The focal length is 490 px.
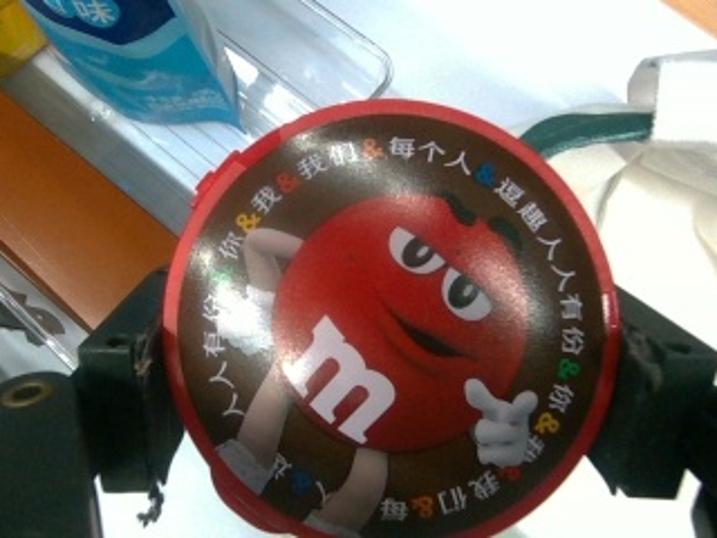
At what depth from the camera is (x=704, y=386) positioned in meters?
0.072

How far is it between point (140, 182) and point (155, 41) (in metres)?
0.092

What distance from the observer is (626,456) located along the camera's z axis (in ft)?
0.249

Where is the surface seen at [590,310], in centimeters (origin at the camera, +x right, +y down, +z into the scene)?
(3.6, 0.7, 7.9)

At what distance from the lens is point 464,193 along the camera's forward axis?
7.9 centimetres

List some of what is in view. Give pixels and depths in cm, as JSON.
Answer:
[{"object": "round candy tin", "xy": [390, 317], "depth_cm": 7.9}]

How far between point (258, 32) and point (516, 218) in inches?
9.34

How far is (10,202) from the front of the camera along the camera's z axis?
176mm

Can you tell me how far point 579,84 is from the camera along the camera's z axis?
27.3 centimetres

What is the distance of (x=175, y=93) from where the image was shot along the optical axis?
0.690 ft

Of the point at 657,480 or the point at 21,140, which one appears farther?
the point at 21,140

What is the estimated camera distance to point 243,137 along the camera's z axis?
0.828 ft

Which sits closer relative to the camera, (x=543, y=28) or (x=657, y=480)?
(x=657, y=480)

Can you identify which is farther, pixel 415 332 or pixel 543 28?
pixel 543 28

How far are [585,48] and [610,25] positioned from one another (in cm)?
2.1

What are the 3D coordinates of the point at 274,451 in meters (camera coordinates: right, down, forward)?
(-0.014, 0.029, 0.077)

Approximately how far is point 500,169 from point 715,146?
0.212 feet

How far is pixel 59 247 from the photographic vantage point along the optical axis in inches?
6.88
